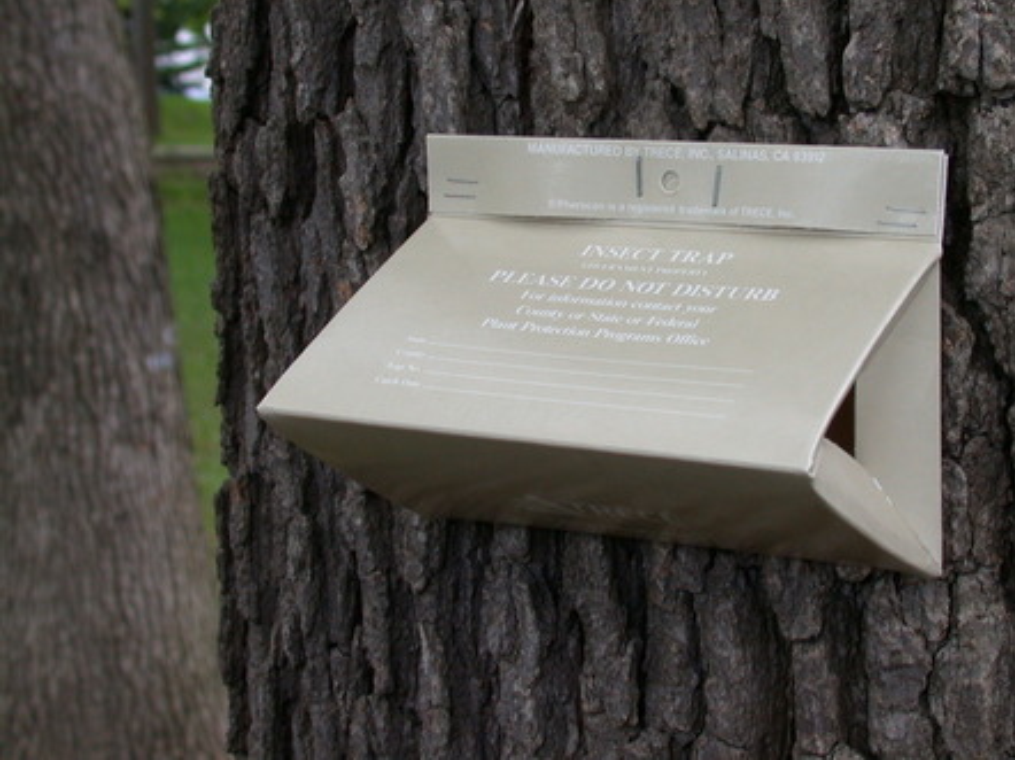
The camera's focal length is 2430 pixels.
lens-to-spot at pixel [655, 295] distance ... 30.0 inches
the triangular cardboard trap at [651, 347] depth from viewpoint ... 29.2 inches
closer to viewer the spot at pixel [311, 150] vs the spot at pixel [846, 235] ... The spot at pixel [846, 235]
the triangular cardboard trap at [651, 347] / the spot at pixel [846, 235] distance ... 2.9 inches
